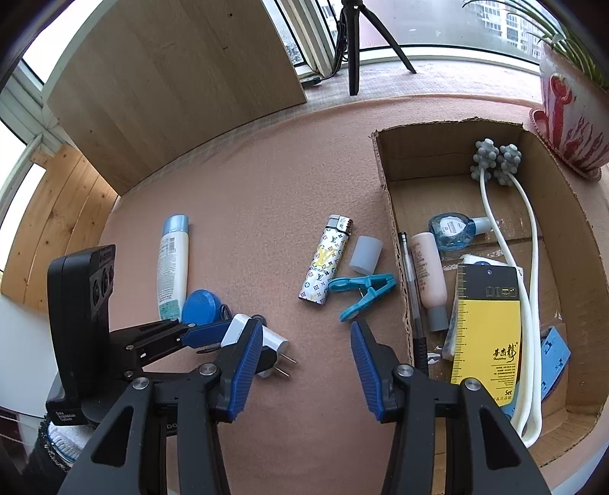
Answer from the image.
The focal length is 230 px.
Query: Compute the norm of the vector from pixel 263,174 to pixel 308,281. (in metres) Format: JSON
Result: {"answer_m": 0.165}
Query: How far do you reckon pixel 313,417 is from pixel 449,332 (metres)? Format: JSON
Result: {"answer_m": 0.122}
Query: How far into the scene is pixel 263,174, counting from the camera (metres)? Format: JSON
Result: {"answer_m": 0.282}
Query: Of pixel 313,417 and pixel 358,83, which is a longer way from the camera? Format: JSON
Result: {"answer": "pixel 358,83"}
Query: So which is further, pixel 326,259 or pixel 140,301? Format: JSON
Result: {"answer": "pixel 140,301"}
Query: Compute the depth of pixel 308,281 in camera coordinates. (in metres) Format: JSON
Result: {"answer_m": 0.195}
